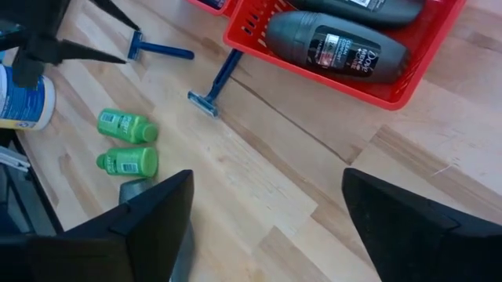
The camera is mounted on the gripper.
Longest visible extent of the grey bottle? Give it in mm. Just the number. 111
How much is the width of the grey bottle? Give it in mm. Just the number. 39
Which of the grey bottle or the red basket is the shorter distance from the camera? red basket
